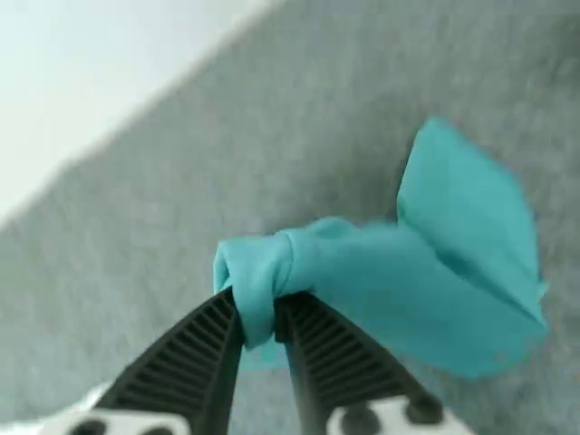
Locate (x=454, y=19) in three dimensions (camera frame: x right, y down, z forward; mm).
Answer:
(150, -180, 373)

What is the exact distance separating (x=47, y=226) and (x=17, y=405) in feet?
0.581

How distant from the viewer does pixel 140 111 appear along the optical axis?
449mm

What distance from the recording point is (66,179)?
1.475 feet

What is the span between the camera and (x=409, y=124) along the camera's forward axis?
35.5cm

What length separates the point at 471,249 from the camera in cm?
27.7

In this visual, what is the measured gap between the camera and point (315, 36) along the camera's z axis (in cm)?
41.2

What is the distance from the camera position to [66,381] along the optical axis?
379 mm

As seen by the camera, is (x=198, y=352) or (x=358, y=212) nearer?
(x=198, y=352)

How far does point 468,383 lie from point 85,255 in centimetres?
36.1

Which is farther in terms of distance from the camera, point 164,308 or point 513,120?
point 164,308

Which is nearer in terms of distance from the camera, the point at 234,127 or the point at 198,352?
the point at 198,352

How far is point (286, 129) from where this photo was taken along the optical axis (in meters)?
0.389

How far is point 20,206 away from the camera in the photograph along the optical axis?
0.457 meters

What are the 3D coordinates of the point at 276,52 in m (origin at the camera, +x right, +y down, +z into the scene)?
(-0.012, -0.171, 0.421)

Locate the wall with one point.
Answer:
[81, 62]

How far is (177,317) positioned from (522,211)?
0.954 ft

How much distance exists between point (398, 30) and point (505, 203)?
19.9 centimetres
